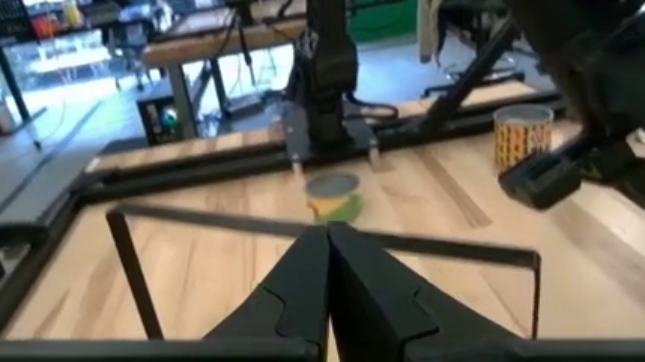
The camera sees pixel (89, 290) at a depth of 0.49 m.
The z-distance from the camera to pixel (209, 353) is 0.04 m.
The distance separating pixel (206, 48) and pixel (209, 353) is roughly 1.94 m.
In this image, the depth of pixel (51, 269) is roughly 0.53 m.
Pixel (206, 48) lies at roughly 1.84 m from the camera.
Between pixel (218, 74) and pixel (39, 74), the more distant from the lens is pixel (39, 74).
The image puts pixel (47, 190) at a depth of 2.76 m.
